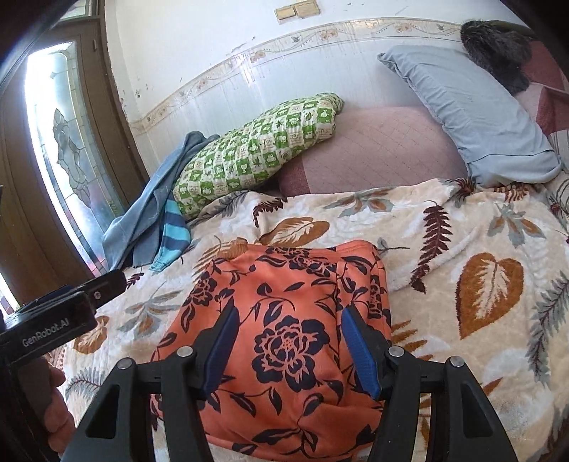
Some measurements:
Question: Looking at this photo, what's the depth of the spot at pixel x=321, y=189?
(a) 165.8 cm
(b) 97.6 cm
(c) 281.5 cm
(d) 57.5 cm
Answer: (d) 57.5 cm

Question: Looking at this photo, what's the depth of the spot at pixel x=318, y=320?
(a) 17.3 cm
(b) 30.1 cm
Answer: (a) 17.3 cm

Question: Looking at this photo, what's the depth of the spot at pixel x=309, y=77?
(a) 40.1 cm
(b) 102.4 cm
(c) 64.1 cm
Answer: (c) 64.1 cm

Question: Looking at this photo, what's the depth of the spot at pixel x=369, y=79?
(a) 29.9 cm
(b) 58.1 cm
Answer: (b) 58.1 cm

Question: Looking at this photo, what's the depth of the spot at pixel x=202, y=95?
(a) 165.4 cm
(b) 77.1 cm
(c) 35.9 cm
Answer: (b) 77.1 cm

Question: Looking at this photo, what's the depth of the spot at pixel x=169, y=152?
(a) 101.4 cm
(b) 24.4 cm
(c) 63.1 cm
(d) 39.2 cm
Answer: (a) 101.4 cm

